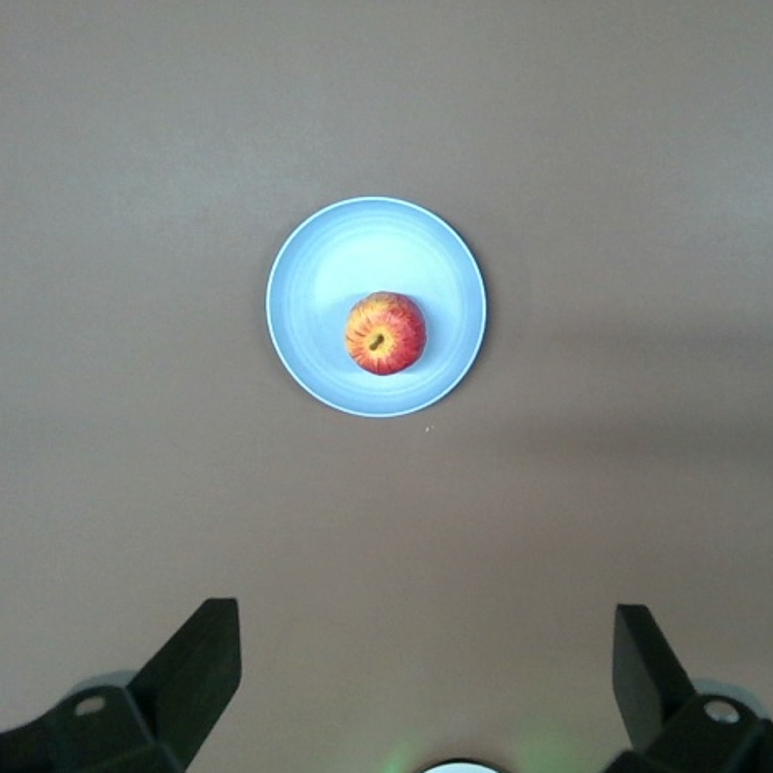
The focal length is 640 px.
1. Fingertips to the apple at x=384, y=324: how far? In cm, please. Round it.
Approx. 40 centimeters.
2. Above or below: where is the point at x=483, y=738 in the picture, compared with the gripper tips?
Below.
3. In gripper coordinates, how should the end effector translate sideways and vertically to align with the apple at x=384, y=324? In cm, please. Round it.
Left: 6 centimeters, then up: 9 centimeters.
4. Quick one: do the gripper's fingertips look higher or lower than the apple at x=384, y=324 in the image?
Lower.
